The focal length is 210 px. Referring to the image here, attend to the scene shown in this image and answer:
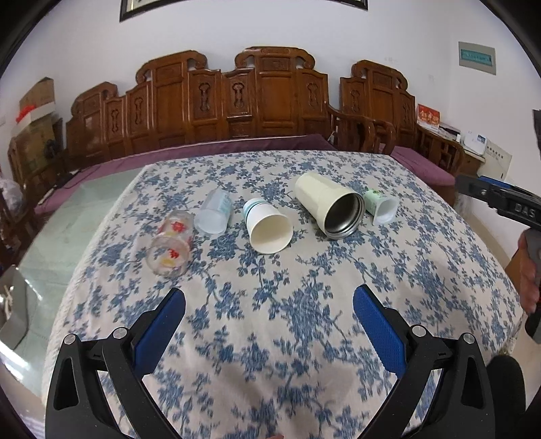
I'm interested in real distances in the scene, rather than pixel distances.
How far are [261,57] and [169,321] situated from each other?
146.3cm

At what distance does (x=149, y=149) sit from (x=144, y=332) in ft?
4.853

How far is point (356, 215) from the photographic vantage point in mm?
361

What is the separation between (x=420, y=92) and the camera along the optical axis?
1.110m

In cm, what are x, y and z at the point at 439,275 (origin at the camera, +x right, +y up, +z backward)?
(31.3, -8.4, -28.3)

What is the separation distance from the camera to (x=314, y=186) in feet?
1.198

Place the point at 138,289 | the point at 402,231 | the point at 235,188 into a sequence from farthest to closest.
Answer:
the point at 235,188, the point at 402,231, the point at 138,289

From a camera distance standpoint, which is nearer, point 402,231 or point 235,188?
point 402,231

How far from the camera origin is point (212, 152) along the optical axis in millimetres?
1044

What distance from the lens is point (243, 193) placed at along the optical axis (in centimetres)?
47.7

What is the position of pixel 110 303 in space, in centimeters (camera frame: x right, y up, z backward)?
(-25.0, -11.6, -23.9)

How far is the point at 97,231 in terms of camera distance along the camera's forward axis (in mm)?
370

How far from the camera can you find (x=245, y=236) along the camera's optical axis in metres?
0.365

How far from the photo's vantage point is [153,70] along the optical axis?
0.914m

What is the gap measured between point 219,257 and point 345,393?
0.267 meters

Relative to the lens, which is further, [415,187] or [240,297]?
[415,187]

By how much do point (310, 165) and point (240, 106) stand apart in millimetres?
857
